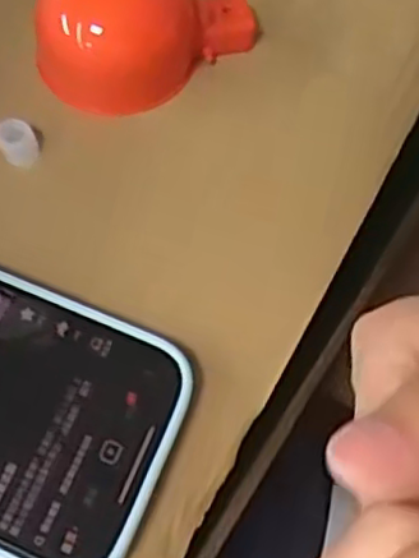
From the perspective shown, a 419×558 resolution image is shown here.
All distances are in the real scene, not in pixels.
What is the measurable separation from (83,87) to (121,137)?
24 mm

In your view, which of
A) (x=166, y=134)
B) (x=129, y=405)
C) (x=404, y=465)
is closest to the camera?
(x=404, y=465)

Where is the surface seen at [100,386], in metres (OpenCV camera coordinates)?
(-0.032, 0.031, 0.243)

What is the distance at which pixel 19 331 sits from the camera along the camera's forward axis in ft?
0.81

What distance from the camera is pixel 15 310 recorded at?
0.25 m

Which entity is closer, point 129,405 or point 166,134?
point 129,405

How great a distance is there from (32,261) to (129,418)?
0.07m

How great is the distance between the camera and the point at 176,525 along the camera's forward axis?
0.776ft

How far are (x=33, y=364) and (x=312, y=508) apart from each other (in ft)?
0.71

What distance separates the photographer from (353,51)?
340 millimetres

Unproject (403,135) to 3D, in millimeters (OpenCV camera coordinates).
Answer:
(73, -55, 322)

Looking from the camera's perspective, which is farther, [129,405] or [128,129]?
[128,129]

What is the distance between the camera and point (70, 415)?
0.779ft

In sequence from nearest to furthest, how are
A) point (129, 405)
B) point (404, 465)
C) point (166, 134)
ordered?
point (404, 465), point (129, 405), point (166, 134)

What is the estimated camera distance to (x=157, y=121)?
1.012 ft

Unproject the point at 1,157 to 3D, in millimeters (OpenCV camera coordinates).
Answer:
(-74, -43, 290)

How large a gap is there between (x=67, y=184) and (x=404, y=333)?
14.3 cm

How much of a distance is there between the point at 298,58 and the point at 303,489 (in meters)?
0.21

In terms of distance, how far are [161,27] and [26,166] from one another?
2.74 inches

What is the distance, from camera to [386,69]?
0.34 metres

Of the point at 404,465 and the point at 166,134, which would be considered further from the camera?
the point at 166,134

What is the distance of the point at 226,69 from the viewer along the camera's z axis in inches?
12.71

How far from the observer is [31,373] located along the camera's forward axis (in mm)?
242
